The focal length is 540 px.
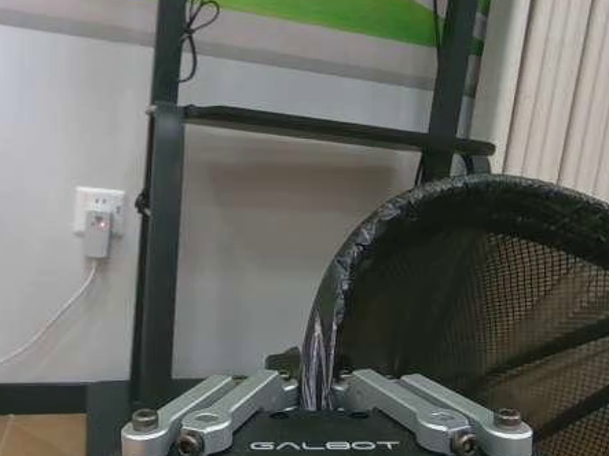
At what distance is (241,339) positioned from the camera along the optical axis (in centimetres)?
109.8

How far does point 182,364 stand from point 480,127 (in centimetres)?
75.7

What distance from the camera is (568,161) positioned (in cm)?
109.6

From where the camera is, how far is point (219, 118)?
2.351 ft

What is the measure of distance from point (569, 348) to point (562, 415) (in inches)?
1.30

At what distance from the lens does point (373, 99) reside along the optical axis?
1.101m

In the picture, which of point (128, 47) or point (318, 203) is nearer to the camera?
point (128, 47)

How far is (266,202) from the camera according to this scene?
106.5cm

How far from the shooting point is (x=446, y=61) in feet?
3.339

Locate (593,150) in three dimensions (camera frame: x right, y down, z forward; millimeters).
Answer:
(576, -155, 1107)

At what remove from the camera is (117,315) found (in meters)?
1.009

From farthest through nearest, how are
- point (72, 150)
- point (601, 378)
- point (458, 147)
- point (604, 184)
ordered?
point (604, 184) → point (72, 150) → point (458, 147) → point (601, 378)

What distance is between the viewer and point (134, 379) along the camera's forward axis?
901 mm

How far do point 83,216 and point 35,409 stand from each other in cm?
38.1

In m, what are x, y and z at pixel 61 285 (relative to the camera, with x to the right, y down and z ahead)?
(-0.446, 0.105, 0.967)

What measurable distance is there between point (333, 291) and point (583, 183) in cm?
105.6

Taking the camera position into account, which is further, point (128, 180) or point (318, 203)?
point (318, 203)
